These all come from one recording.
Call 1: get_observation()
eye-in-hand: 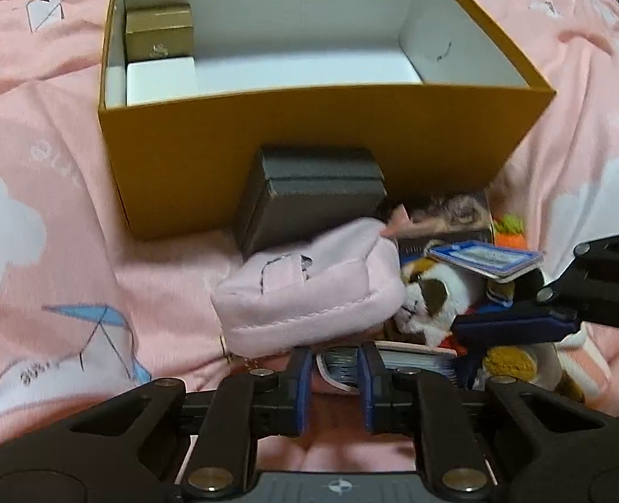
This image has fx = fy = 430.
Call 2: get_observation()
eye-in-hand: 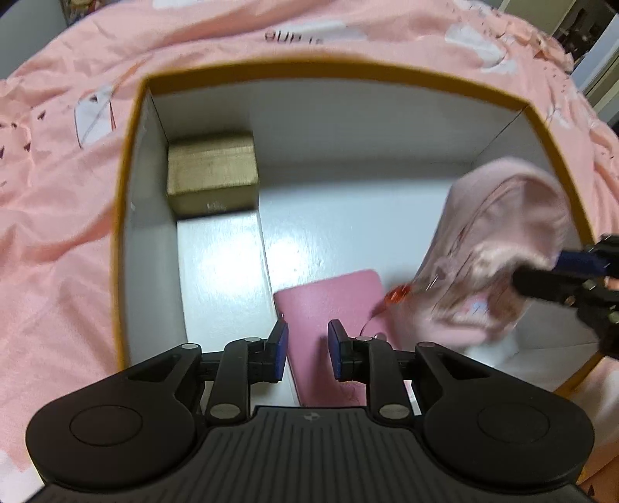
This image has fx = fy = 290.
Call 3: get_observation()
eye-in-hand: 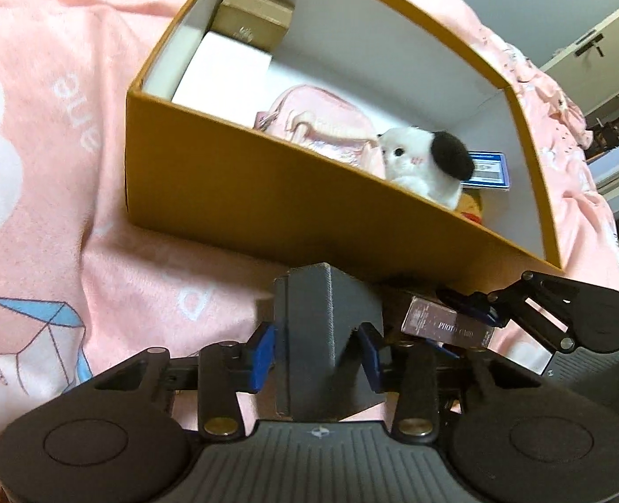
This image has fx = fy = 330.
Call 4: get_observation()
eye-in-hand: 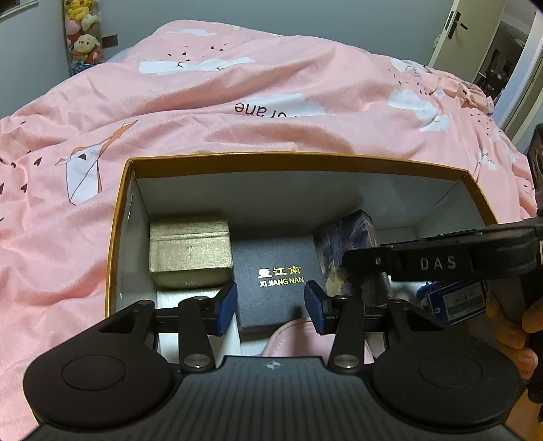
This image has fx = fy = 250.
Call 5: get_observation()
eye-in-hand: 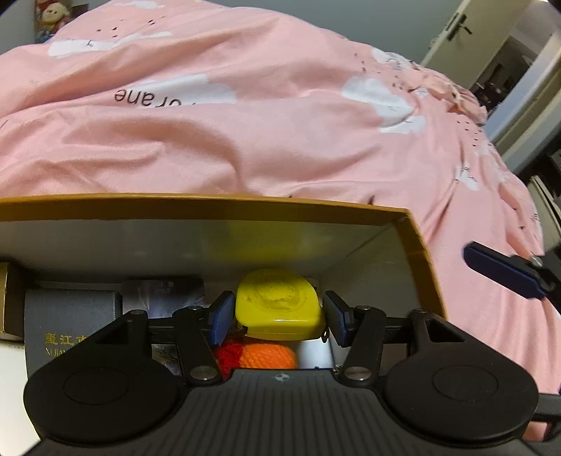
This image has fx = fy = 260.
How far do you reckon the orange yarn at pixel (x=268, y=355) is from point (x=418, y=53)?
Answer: 2059 mm.
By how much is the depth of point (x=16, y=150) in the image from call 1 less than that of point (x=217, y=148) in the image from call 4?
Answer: 71 mm.
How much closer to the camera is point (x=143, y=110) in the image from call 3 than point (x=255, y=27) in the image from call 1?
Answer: 285 mm.
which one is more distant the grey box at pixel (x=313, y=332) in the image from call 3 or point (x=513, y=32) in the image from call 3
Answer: Point (x=513, y=32) in the image from call 3.
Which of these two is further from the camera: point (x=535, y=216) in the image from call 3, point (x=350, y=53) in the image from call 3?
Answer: Point (x=350, y=53) in the image from call 3.
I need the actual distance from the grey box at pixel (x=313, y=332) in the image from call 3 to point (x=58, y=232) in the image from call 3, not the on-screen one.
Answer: 121 mm.
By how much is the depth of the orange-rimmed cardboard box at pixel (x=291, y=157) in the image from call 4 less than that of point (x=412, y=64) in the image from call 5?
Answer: 592 mm.
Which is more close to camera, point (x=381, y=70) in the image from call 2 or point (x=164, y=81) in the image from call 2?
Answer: Point (x=164, y=81) in the image from call 2.
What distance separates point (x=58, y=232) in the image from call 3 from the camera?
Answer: 110 mm.
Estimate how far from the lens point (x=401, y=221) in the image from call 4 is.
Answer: 264 mm.
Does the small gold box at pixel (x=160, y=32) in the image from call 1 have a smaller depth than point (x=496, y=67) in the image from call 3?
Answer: Yes.
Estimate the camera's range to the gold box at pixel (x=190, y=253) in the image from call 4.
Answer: 164 mm.
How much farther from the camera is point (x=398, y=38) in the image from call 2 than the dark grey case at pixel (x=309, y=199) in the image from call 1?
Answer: 111 mm.
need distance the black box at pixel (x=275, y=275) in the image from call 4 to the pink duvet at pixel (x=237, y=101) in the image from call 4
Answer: 275 mm.
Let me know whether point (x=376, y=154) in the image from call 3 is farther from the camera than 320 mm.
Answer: No.
